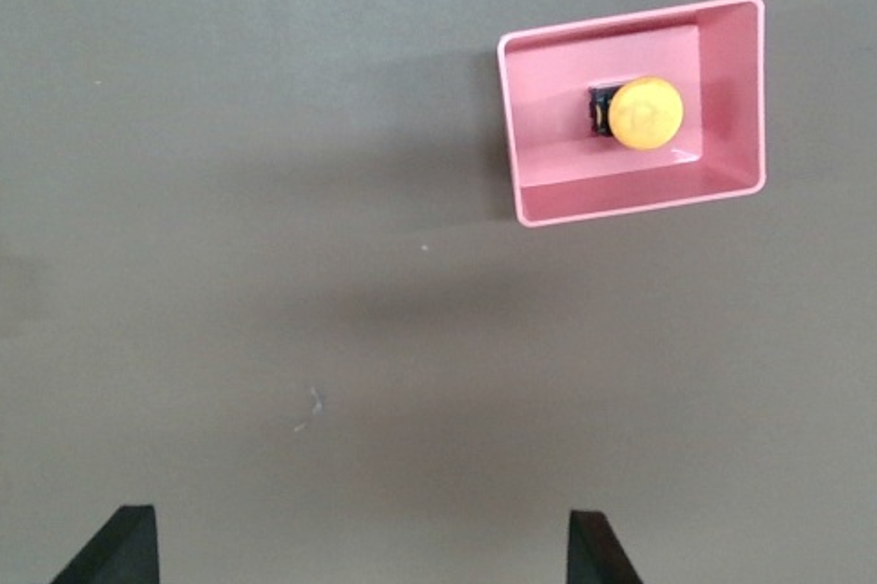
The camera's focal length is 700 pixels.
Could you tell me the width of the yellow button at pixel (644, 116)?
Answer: 4.1 cm
